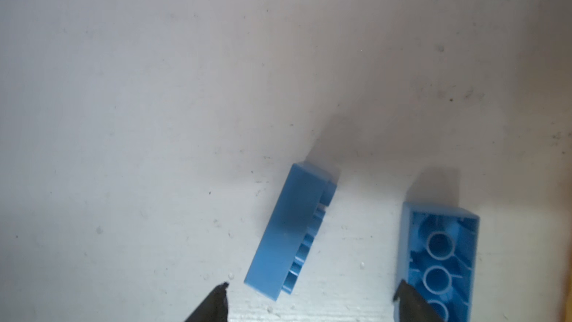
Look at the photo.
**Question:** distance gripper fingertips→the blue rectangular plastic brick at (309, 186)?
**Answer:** Something like 4.5 centimetres.

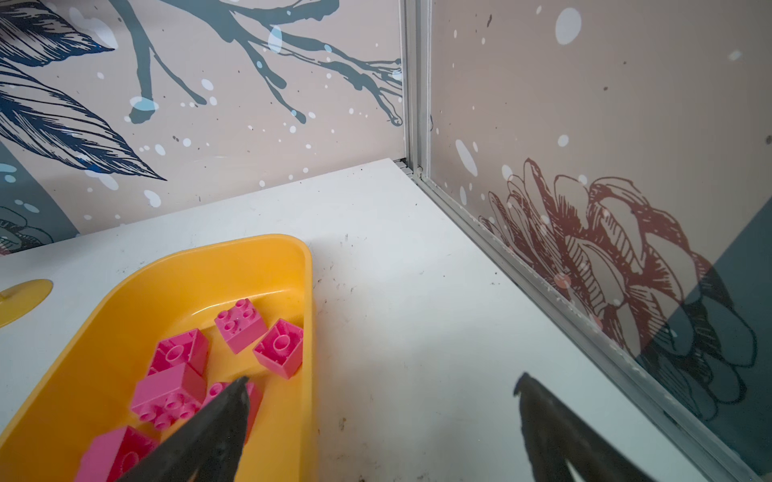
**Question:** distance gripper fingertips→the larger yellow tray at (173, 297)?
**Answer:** Something like 25.2 centimetres.

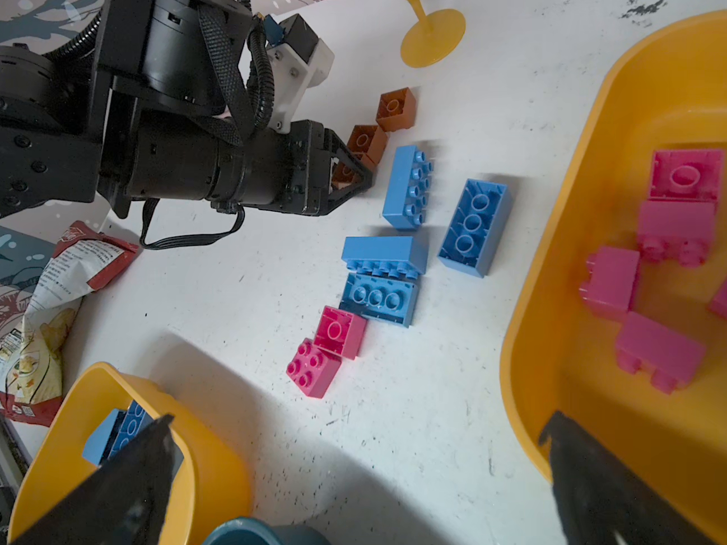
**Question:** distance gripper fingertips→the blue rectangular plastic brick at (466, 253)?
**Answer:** Something like 19.5 centimetres.

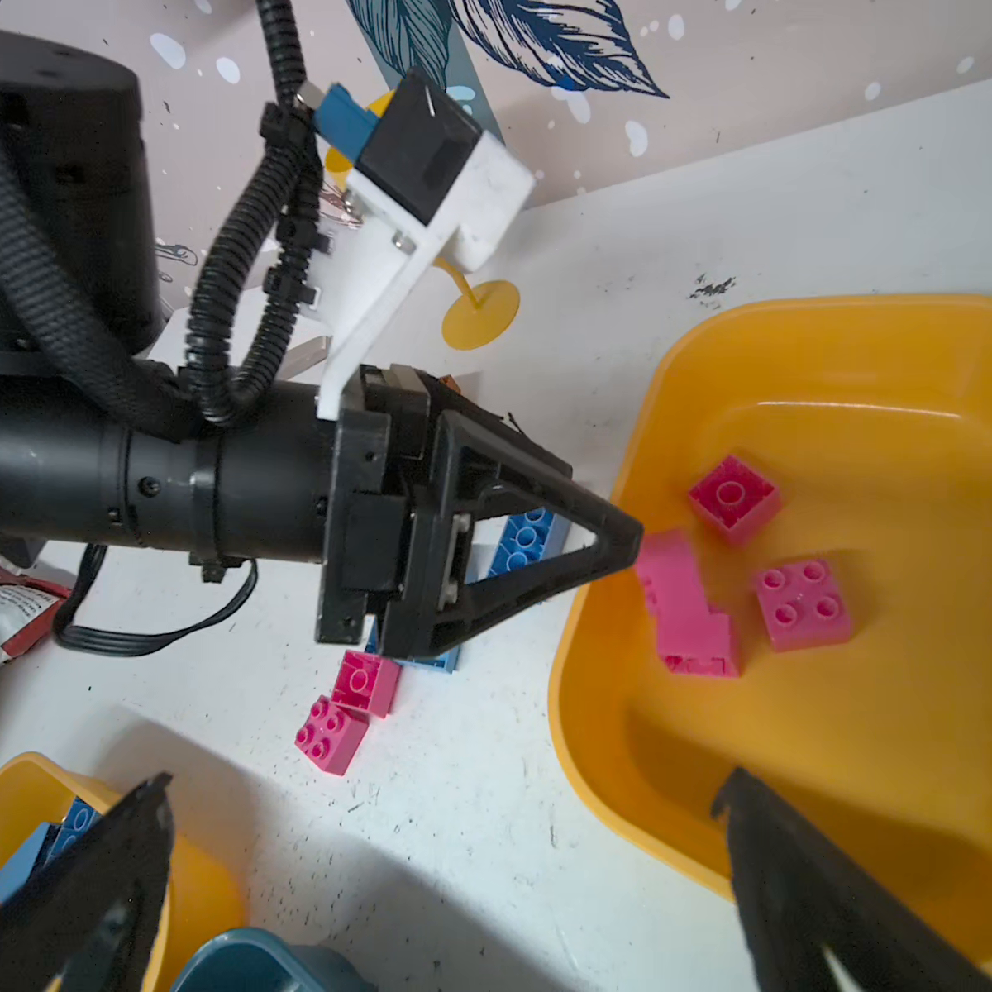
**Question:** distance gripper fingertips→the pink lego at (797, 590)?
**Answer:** Something like 22.3 centimetres.

